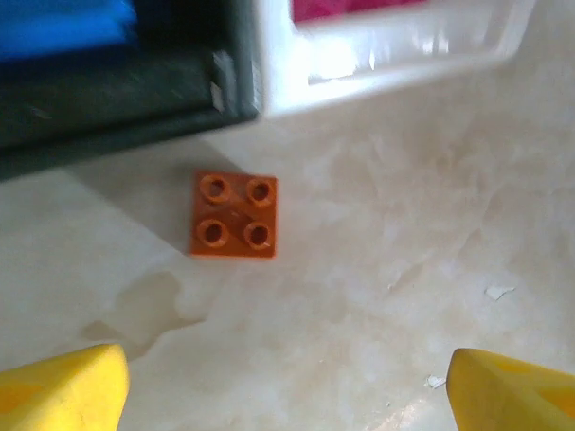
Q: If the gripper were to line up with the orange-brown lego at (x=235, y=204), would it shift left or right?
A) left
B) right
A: A
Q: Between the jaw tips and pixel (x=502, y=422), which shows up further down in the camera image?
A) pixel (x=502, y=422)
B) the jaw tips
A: A
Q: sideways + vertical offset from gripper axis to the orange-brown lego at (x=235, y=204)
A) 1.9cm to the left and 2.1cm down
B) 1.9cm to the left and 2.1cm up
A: B
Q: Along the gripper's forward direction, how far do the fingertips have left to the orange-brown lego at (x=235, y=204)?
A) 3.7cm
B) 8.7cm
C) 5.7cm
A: C
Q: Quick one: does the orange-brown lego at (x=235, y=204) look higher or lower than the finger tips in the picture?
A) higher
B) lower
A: A
